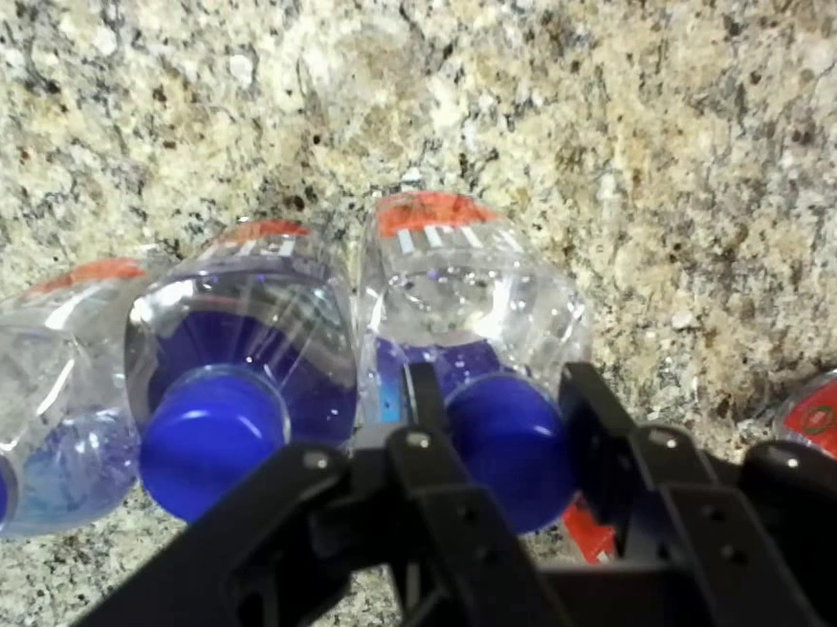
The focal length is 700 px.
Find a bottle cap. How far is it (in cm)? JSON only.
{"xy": [213, 436], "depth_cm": 14.5}
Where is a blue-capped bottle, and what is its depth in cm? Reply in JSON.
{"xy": [247, 390], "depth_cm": 15.5}
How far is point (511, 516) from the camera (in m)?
0.152
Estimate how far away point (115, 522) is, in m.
0.349
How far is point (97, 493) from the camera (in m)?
0.193
